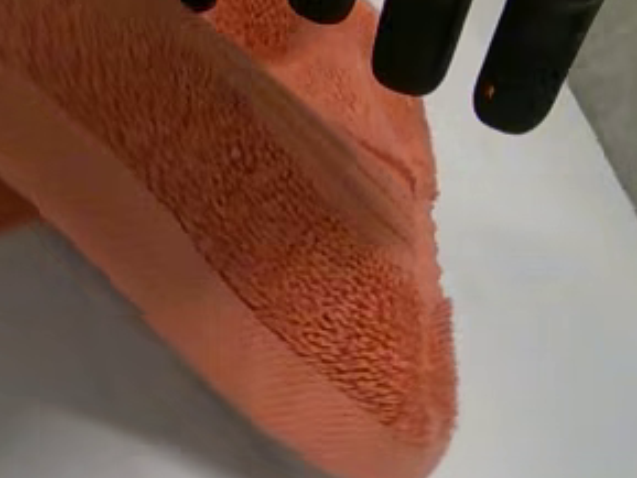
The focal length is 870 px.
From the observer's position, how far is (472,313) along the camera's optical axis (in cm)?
34.3

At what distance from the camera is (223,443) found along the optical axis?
0.202 metres

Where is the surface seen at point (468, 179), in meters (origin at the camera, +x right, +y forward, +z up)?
(0.066, 0.411, 0.027)

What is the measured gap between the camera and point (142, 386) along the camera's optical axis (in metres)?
0.190

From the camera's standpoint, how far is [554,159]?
21.64 inches

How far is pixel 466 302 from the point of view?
0.345 metres

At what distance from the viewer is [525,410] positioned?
34.1 cm

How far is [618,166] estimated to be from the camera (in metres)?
0.675

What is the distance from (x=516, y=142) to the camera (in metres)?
0.507

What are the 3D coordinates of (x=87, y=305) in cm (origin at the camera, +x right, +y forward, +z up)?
(-5.1, 18.8, -1.5)

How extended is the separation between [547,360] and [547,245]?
91 mm

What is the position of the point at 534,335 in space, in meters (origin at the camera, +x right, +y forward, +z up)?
(0.089, 0.383, -0.041)

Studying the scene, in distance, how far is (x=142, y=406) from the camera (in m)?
0.187
